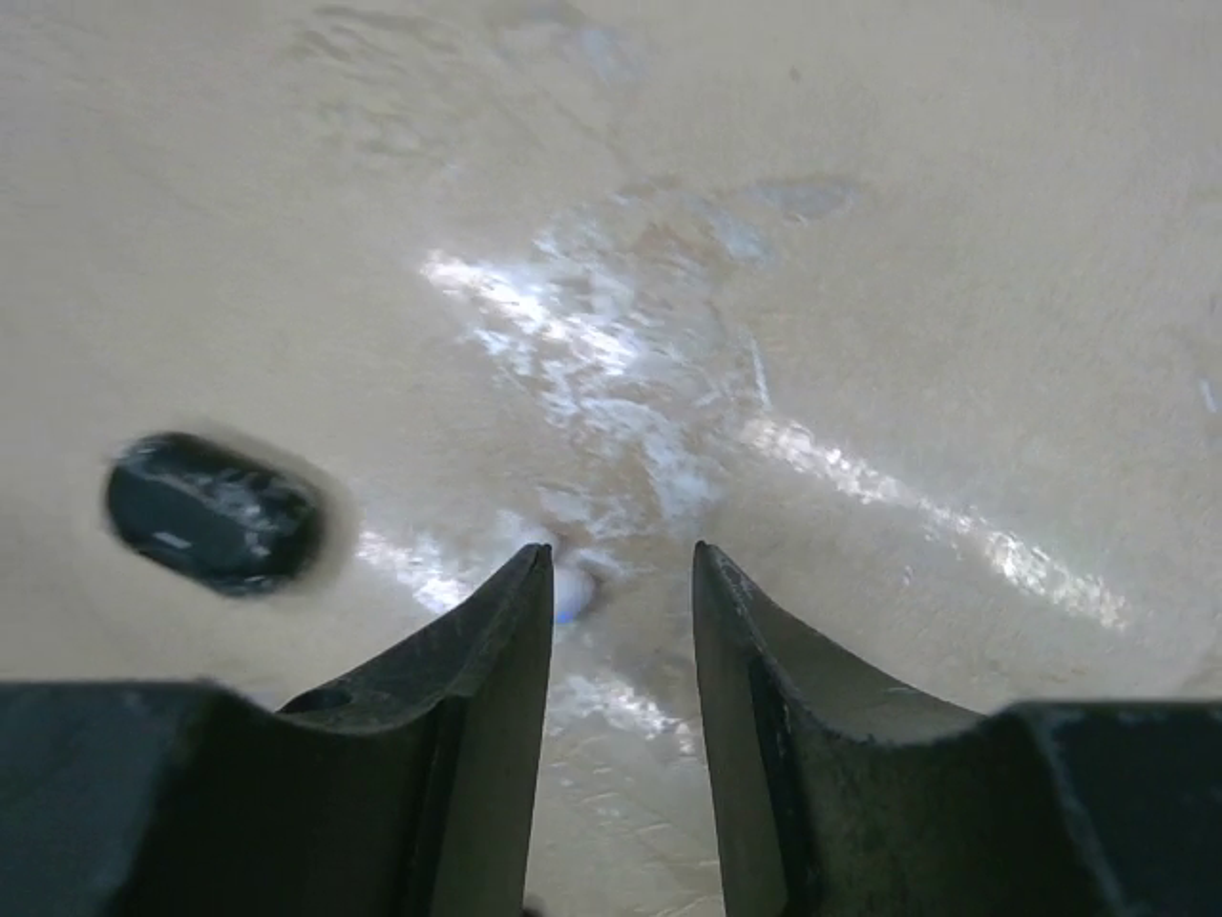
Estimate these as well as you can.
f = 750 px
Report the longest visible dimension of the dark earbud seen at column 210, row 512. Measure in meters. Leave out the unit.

0.063

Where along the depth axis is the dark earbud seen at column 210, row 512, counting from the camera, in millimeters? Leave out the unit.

209

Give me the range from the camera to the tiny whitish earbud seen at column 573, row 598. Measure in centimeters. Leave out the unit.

21.5

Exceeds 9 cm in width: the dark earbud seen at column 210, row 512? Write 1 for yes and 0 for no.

0

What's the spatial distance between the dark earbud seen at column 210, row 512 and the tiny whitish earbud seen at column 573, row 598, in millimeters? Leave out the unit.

104

